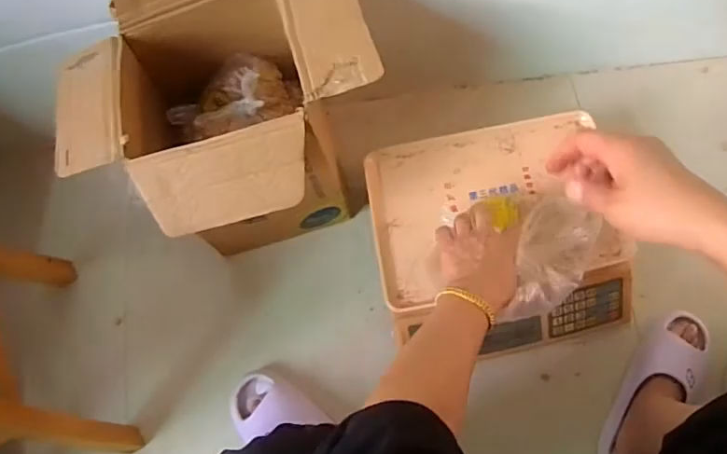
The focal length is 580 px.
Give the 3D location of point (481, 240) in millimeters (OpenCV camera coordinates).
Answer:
(119, 15, 580)

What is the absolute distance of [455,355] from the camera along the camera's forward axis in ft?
1.434

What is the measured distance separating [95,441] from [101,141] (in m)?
0.420

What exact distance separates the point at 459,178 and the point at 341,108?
0.906ft

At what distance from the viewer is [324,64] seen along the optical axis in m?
0.612

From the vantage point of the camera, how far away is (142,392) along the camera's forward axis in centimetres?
84.5

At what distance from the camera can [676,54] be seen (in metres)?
0.887

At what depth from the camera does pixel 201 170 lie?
0.604 meters

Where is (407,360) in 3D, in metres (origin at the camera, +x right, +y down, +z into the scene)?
(0.031, 0.101, 0.424)

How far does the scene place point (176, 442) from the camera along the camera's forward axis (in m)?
0.782

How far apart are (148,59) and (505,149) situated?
0.537m

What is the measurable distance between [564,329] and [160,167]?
56.0cm

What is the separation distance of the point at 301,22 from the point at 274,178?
18.3cm

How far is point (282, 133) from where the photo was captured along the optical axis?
604 mm

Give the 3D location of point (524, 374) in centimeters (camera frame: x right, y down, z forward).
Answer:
(21.8, 21.3, 77.3)

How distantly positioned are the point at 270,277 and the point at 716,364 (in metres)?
0.683

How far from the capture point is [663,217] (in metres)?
0.326

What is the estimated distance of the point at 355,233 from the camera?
87.9 centimetres
